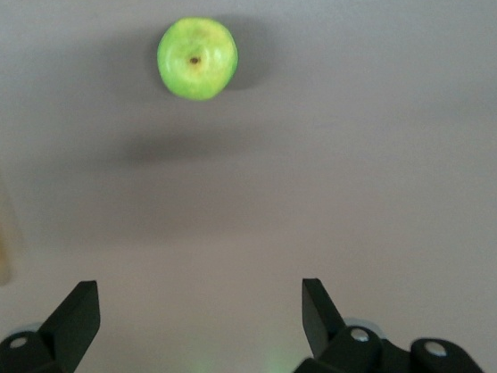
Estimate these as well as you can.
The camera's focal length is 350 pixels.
the apple grip opening (inches) = 3.0
